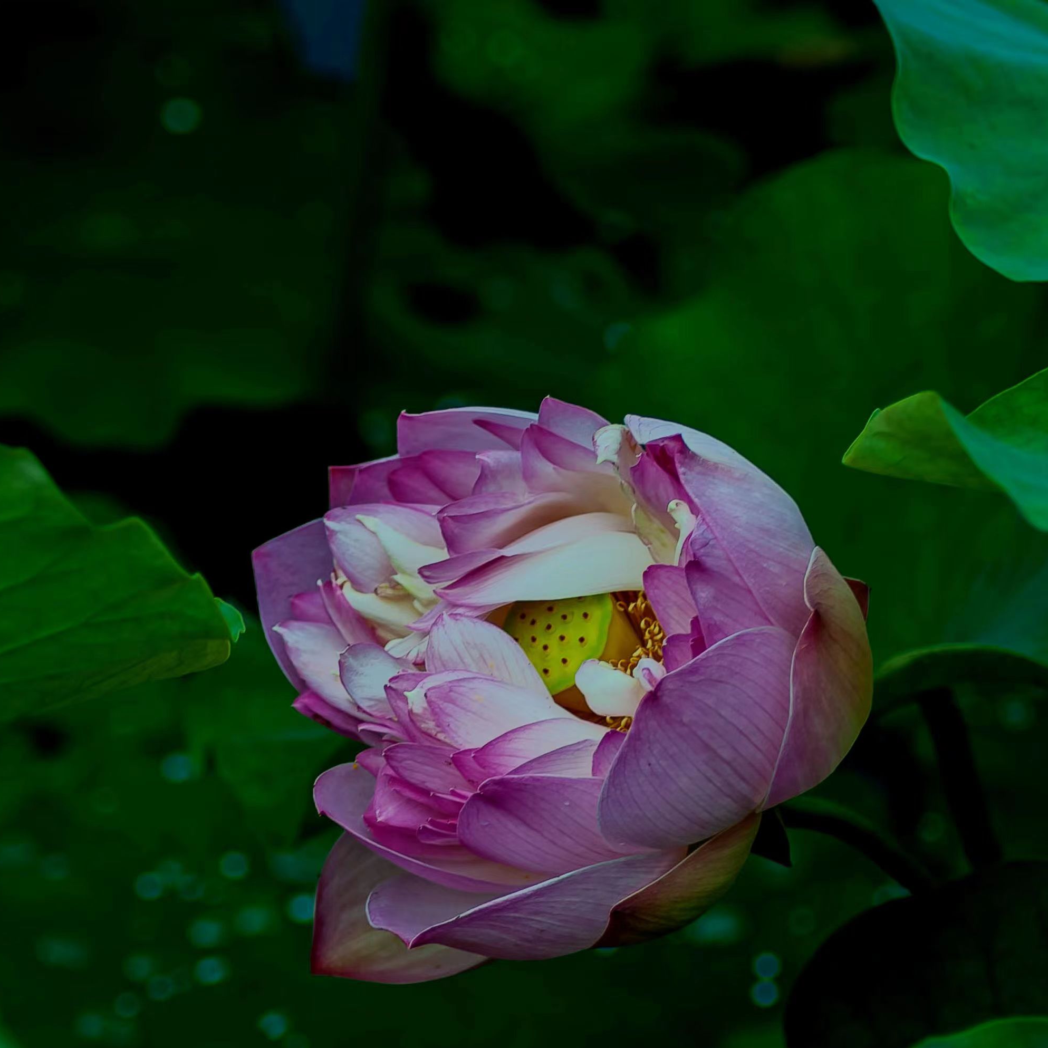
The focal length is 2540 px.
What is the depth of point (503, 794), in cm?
56.8
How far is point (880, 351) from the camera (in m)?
0.790
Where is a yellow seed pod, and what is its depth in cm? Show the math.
Pixel: (568, 635)
Edges: (506, 633), (633, 629)
Size in pixels = √((633 - 506)² + (633 - 629)²) = 127 px
True size ≈ 3.2 cm
Distance = focal length · true size / size in pixels = 2540 · 3.2 / 127 = 64.0 cm
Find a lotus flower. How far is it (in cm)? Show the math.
Pixel: (556, 683)
Edges: (318, 887), (780, 492)
Size in pixels = √((780 - 318)² + (887 - 492)²) = 608 px
True size ≈ 14.3 cm
Distance = focal length · true size / size in pixels = 2540 · 14.3 / 608 = 59.7 cm
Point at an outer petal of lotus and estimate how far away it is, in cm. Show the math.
Pixel: (547, 912)
Edges: (414, 945), (681, 858)
Size in pixels = √((681 - 414)² + (945 - 858)²) = 281 px
True size ≈ 6.5 cm
Distance = focal length · true size / size in pixels = 2540 · 6.5 / 281 = 58.8 cm
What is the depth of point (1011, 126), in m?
0.705
